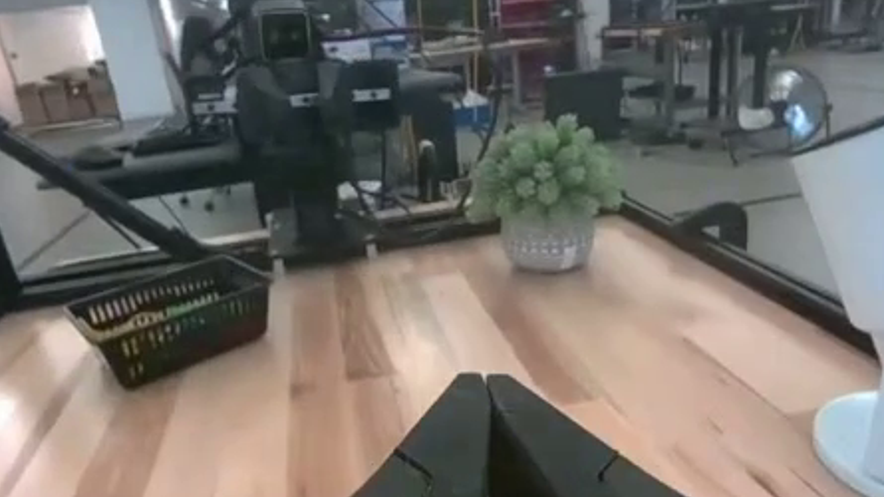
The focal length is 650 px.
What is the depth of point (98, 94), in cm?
365.4
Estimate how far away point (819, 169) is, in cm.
29.8
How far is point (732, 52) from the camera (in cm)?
381.0
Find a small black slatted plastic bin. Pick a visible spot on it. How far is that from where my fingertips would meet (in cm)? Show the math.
Where the fingertips would meet: pixel (487, 397), depth ≈ 10.9 cm
Small black slatted plastic bin: pixel (185, 315), depth ≈ 52.3 cm
Forward = object depth - fingertip depth = 52.3 - 10.9 = 41.4 cm
Right of the fingertips ≈ -20.5 cm
Down from the fingertips ≈ 0.4 cm
Distance = √(forward² + right² + down²) = √(41.4² + (-20.5)² + 0.4²) = 46.2 cm
